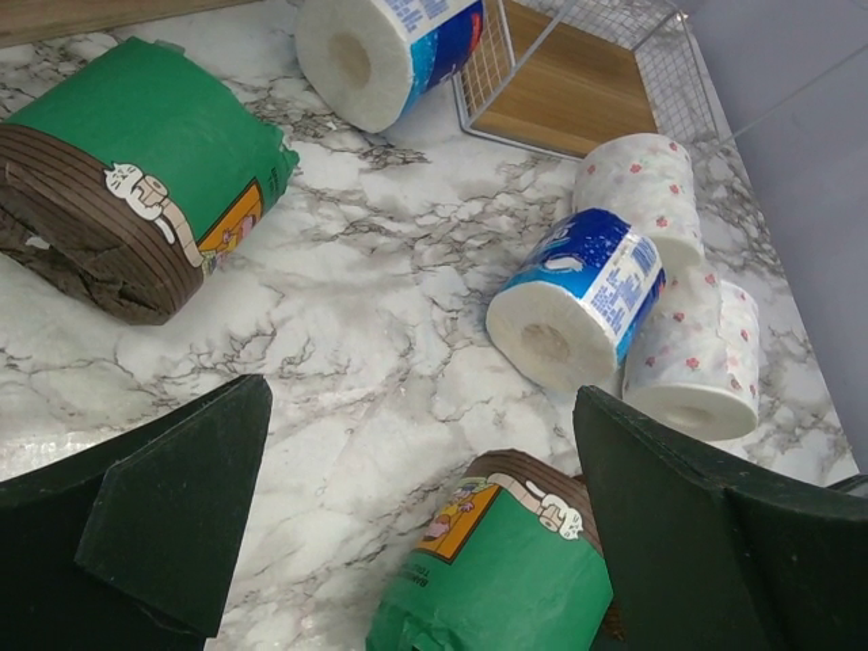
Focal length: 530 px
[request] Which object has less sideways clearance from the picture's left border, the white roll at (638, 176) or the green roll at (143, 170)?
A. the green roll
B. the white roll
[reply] A.
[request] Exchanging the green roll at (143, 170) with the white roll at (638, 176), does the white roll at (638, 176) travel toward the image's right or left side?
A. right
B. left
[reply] B.
